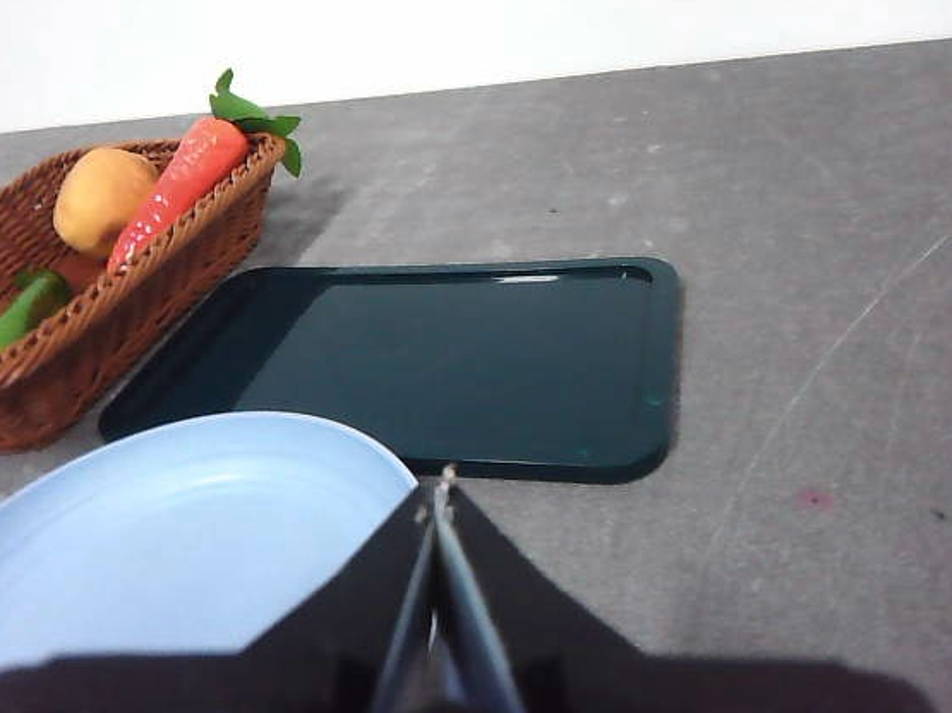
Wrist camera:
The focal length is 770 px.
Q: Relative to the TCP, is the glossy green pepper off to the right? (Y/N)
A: N
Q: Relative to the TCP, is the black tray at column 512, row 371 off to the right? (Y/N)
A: Y
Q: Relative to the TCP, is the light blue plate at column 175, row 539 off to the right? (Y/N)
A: N
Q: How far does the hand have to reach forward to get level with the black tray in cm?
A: ~22.4 cm
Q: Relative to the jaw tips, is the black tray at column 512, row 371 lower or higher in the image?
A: higher
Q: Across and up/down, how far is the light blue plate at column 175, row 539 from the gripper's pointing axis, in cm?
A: left: 10.0 cm; down: 10.1 cm
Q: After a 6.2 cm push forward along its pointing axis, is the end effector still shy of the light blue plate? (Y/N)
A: Y
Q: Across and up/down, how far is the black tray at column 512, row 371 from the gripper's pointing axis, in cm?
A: right: 3.5 cm; down: 6.3 cm
